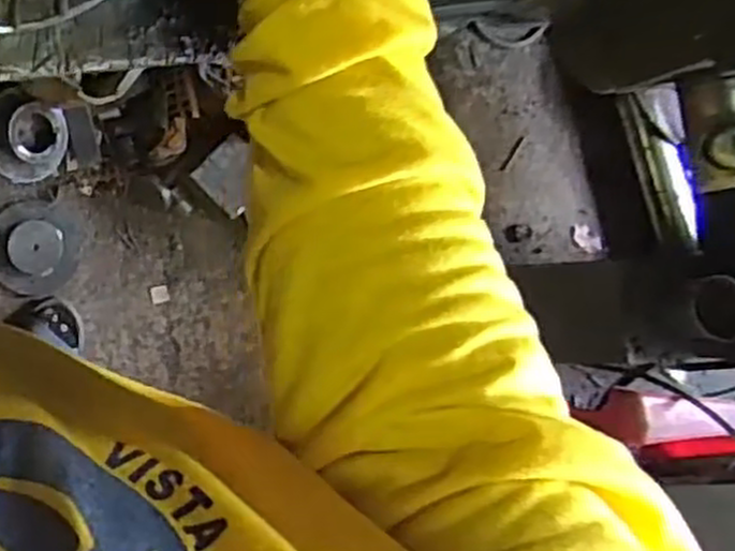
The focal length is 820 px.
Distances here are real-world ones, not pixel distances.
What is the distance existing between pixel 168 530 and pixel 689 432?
113.3cm

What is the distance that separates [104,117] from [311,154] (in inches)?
38.74

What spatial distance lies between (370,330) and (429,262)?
3.3 centimetres

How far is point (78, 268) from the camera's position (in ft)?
4.062

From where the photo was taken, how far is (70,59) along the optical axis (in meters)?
0.400

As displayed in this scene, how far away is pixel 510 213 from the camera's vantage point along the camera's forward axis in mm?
1537

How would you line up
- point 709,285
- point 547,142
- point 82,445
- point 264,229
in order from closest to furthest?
point 82,445 < point 264,229 < point 709,285 < point 547,142

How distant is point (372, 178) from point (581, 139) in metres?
1.333

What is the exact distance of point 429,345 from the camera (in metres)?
0.308

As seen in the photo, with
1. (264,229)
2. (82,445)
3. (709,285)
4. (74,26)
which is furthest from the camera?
(709,285)

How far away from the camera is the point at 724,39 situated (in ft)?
1.234

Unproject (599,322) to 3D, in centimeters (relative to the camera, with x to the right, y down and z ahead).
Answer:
(33.2, 6.6, 138.1)

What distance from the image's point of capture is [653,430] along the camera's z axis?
1.281 meters

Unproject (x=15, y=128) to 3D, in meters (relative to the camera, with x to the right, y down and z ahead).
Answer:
(-0.490, -0.206, 1.060)

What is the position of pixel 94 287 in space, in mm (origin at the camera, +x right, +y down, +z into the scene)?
(-432, 21, 1243)

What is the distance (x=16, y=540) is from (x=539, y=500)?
16.8 centimetres

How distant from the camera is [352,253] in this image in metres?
0.312

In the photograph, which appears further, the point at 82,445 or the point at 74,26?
the point at 74,26

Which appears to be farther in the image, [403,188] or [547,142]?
[547,142]

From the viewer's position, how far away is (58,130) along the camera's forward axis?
1.106 meters

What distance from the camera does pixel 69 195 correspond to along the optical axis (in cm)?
120.6

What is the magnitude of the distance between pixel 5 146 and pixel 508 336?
3.090ft

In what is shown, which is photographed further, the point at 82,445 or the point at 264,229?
the point at 264,229
